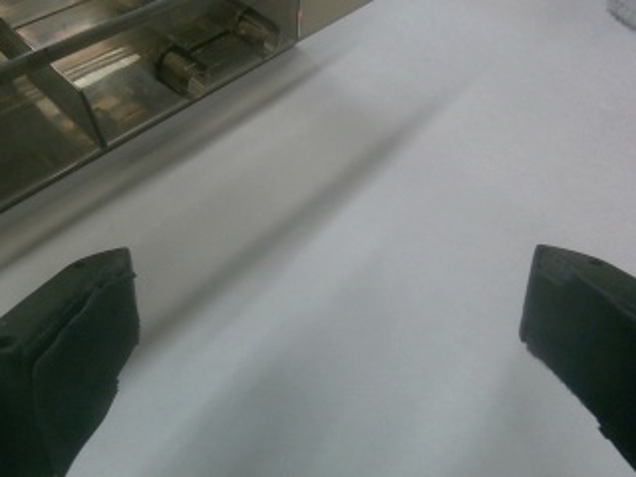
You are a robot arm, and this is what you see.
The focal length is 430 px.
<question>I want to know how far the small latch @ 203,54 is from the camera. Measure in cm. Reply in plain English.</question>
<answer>From the viewpoint of this photo, the small latch @ 203,54 is 21.0 centimeters away.</answer>
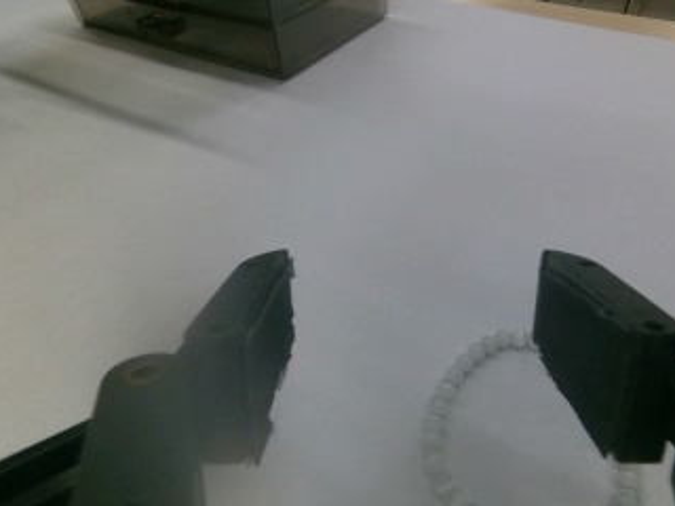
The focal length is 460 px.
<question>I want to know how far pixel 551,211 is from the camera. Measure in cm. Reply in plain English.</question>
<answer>From the viewpoint of this photo, pixel 551,211 is 19.6 centimeters away.</answer>
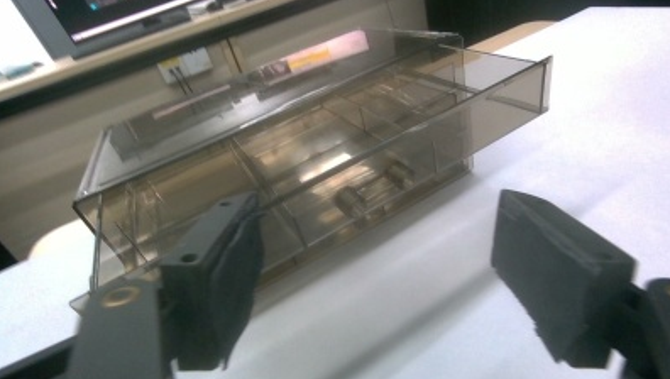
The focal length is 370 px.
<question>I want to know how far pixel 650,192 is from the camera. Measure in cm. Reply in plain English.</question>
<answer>From the viewpoint of this photo, pixel 650,192 is 21.9 centimeters away.</answer>
